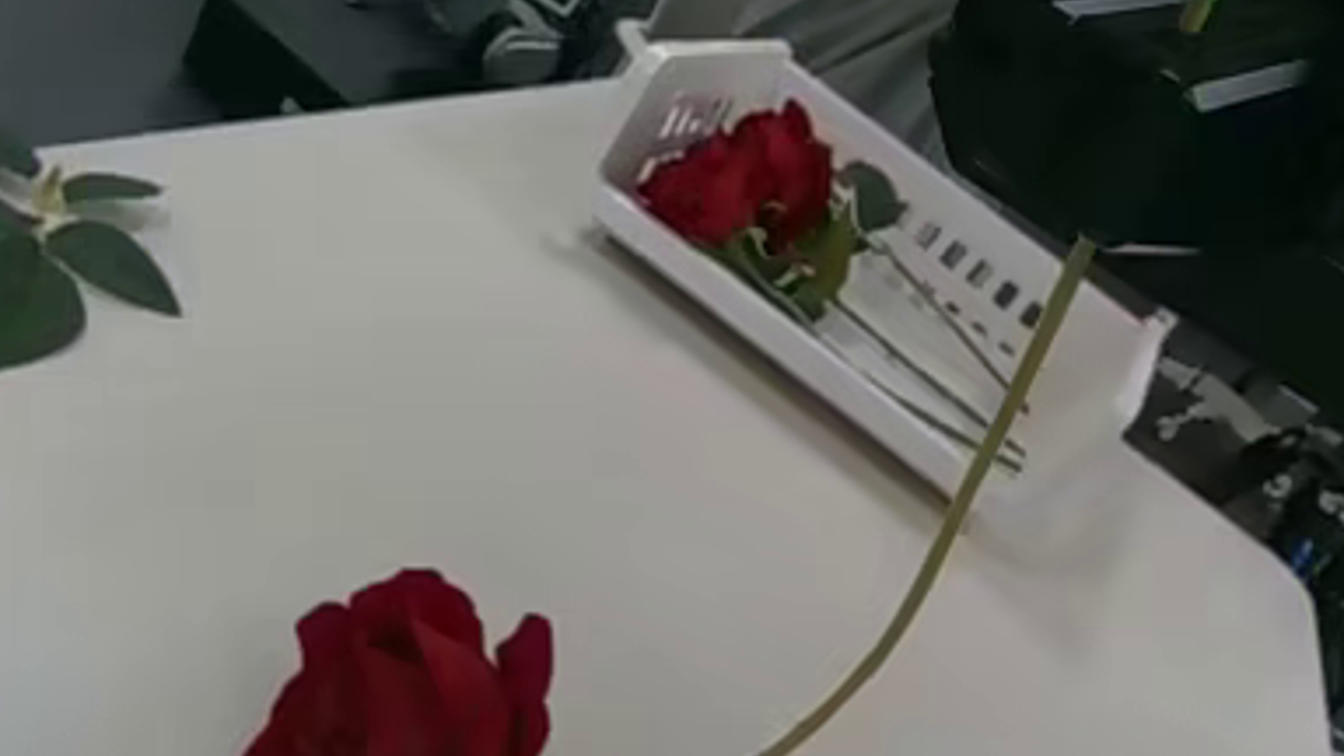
Reading the image line by line, starting at the top like a page of text, which of the deep red rose located at (393, 726) or the red flower located at (785, 180) comes earlier? the red flower
Which is horizontally closer to the right edge of the image, the red flower located at (785, 180) or the deep red rose located at (393, 726)? the red flower
If the red flower located at (785, 180) stays put and the deep red rose located at (393, 726) is nudged so they separate, which way is the deep red rose located at (393, 726) nudged, left or right, as the camera sees it? left
